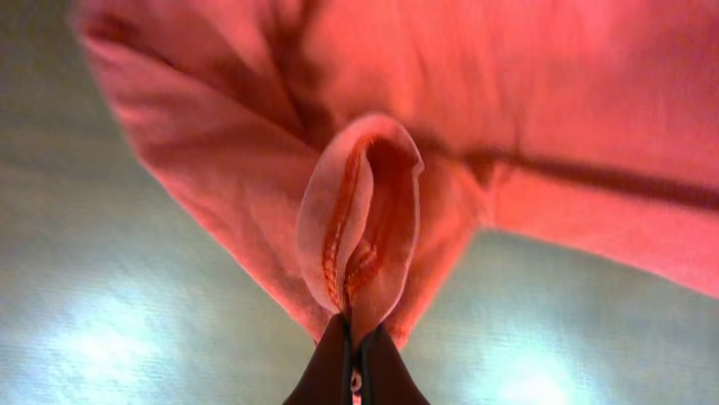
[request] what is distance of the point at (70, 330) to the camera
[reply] 8.7 inches.
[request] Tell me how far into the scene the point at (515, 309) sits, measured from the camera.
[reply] 8.6 inches.
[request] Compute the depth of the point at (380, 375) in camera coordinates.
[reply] 2.5 inches.
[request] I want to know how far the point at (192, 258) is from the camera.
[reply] 8.4 inches.
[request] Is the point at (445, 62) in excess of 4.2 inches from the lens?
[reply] Yep.
